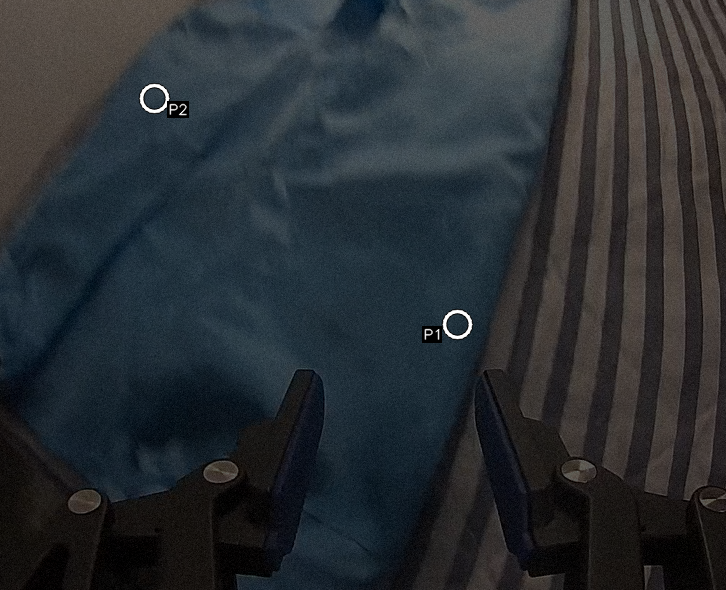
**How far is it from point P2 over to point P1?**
39.3 centimetres

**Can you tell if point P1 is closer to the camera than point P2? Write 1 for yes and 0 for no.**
1

